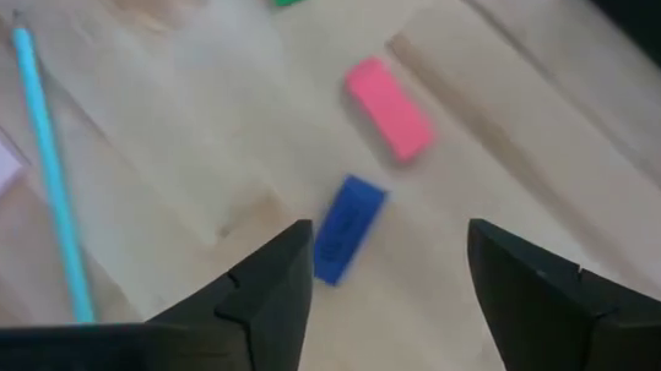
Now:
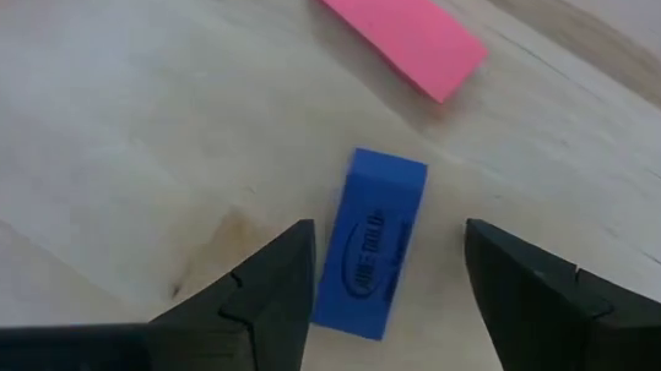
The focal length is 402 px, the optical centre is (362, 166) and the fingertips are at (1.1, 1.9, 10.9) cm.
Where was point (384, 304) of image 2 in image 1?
[343, 266]
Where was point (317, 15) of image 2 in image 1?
[346, 93]
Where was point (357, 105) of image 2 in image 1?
[353, 148]
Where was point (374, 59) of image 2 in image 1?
[372, 125]
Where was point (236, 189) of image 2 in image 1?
[273, 178]
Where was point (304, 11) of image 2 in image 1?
[339, 90]
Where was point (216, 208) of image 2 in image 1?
[258, 187]
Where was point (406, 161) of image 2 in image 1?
[376, 186]
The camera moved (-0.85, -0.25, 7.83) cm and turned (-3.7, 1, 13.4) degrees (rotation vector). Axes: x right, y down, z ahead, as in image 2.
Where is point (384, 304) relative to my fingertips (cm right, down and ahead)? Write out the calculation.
Same point in image 1: (343, 266)
Lens distortion: small
Corrected for the turn = (343, 266) rotated by (3.7, -1, -13.4) degrees = (357, 242)
Disparity in y = 242 - 304 = -62 px
Pixels from centre = 242 - 166 = 76 px
Depth = (focal length * move down - pixels from centre * move ahead) / disparity = (402 * (-0.25) - 76 * 7.83) / (-62) = (-100.5 - 595.08) / (-62) = -695.58 / (-62) = 11.2 cm
Right of the camera = (x - centre x) * depth / focal length = (384 - 362) * 11.2 / 402 = 0.6 cm
Down from the camera = (y - centre y) * depth / focal length = (304 - 166) * 11.2 / 402 = 3.8 cm
From the fingertips = (right, down, depth) - fingertips = (0.6, 3.8, 11.2) - (1.1, 1.9, 10.9) = (-0.5, 1.9, 0.3) cm
Between the fingers? no
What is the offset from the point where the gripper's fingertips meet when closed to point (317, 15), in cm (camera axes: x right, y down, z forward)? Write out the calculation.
Same point in image 1: (346, 93)
Lens distortion: small
Corrected for the turn = (346, 93) rotated by (3.7, -1, -13.4) degrees = (319, 73)
Disparity in y = 73 - 15 = 58 px
Pixels from centre = 73 - 166 = -93 px
Depth = (focal length * move down - pixels from centre * move ahead) / disparity = (402 * (-0.25) - (-93) * 7.83) / 58 = (-100.5 - (-728.19)) / 58 = 627.69 / 58 = 10.8 cm
Right of the camera = (x - centre x) * depth / focal length = (317 - 362) * 10.8 / 402 = -1.2 cm
Down from the camera = (y - centre y) * depth / focal length = (15 - 166) * 10.8 / 402 = -4.1 cm
From the fingertips = (right, down, depth) - fingertips = (-1.2, -4.1, 10.8) - (1.1, 1.9, 10.9) = (-2.3, -6.0, -0.1) cm
Between the fingers? no
